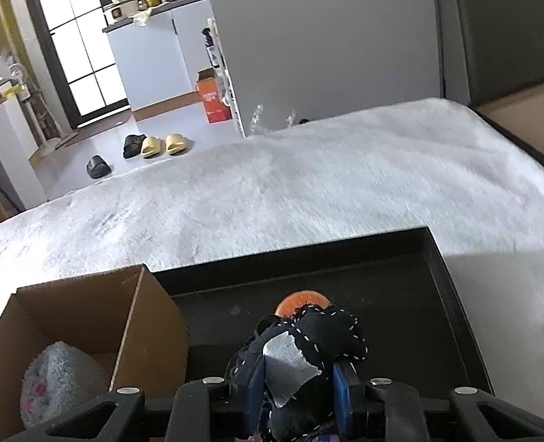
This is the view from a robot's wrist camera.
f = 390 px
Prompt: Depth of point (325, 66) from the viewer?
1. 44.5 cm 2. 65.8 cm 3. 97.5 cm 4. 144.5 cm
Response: 4.

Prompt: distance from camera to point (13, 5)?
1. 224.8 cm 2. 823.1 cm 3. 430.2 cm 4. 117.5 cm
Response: 1.

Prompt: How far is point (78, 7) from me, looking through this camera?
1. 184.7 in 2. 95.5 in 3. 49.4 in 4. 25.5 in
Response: 2.

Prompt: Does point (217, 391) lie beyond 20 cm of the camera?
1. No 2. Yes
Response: 1.

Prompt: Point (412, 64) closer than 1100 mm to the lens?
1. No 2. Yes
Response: 1.

